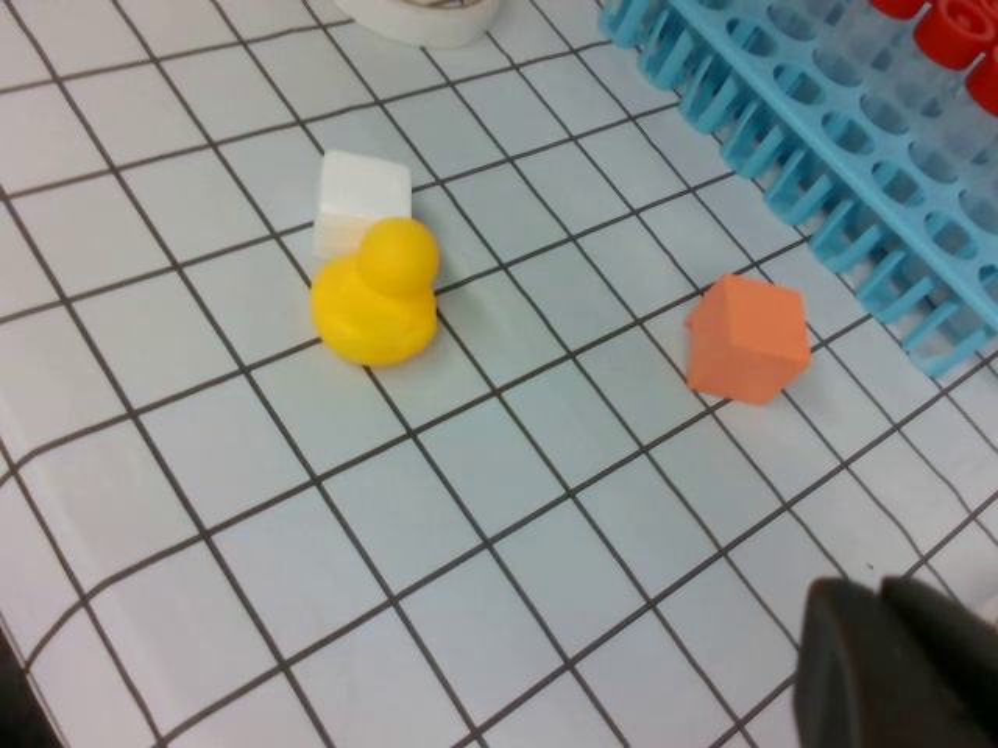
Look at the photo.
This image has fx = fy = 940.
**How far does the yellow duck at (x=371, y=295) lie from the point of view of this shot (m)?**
0.335 m

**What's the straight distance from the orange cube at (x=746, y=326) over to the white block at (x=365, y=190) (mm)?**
154 mm

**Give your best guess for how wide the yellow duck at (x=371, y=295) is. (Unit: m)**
0.043 m

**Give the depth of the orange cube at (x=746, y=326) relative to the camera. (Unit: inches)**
14.4 in

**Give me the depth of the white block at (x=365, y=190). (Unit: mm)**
355 mm

